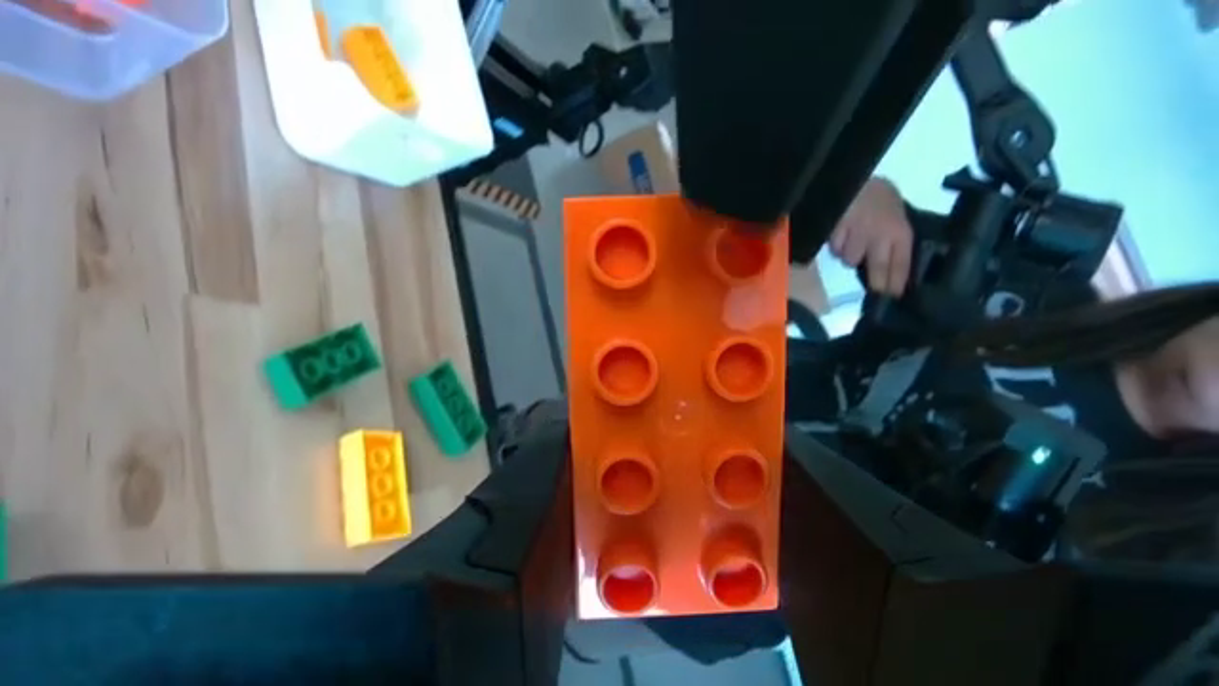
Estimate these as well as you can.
Q: Is the red-orange block @ (675, 279) too wide for gripper fingers that max out at 2 inches?
1: Yes
2: No
A: 2
Q: If the white plastic bin @ (345, 132) stays put, which way does the red-orange block @ (675, 279) go to reach it, right or left?
1: left
2: right
A: 1
Q: Toward the white plastic bin @ (345, 132), does the green block @ (446, 406) need to move up or down in the image?
1: up
2: down
A: 1
Q: The white plastic bin @ (345, 132) stays put; to reach it, must the red-orange block @ (675, 279) move farther from the camera or closer to it?
1: farther
2: closer
A: 1
Q: Which way across the photo must the green block @ (446, 406) be dragged so that it reaches the red-orange block @ (675, 279)? Select right or left.
1: left
2: right
A: 2
